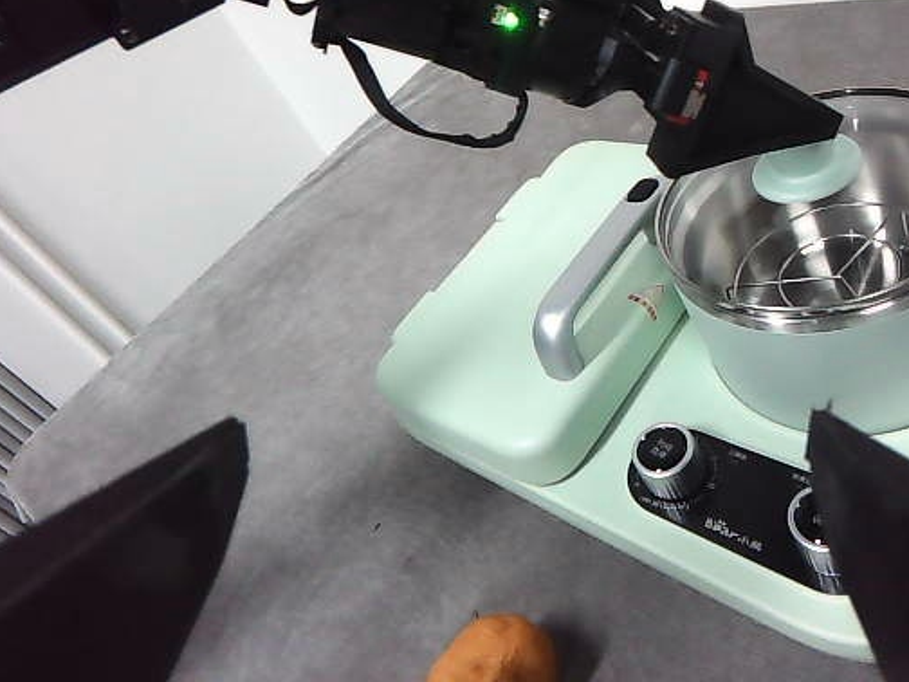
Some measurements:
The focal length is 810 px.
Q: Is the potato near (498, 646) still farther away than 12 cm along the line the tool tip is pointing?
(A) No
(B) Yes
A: B
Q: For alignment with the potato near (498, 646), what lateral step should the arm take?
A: left 0.014 m
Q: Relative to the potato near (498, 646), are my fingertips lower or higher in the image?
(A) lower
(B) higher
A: B
